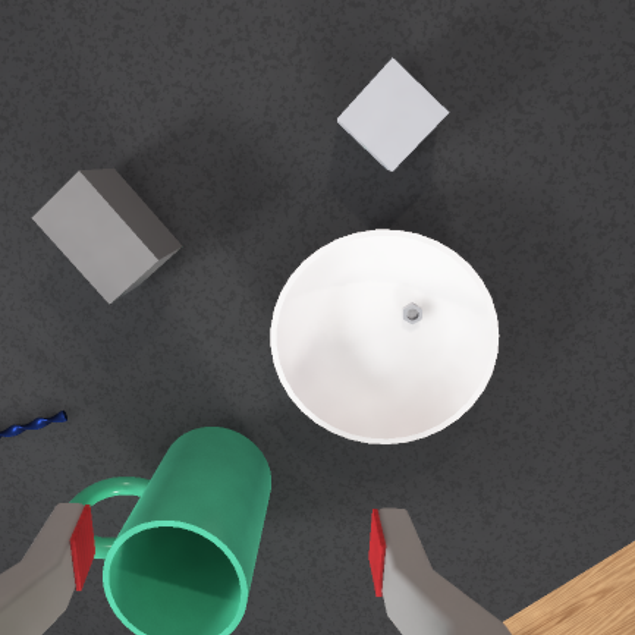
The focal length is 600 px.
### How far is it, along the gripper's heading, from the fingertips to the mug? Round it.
approx. 12 cm

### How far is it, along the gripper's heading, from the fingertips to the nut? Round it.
approx. 16 cm

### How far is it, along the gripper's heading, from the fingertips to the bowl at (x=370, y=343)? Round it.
approx. 16 cm

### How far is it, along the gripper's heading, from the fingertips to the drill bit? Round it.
approx. 18 cm

